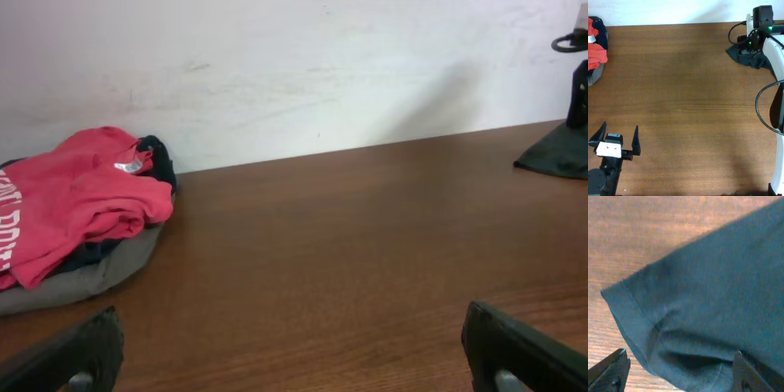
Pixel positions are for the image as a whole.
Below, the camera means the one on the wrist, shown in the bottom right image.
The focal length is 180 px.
gripper-frame in-plane gripper move to the sleeve at [726, 294]: Right 4.2 cm / up 0.3 cm.
forward gap from the gripper tips along the approach axis to the sleeve at [726, 294]: 7.7 cm.
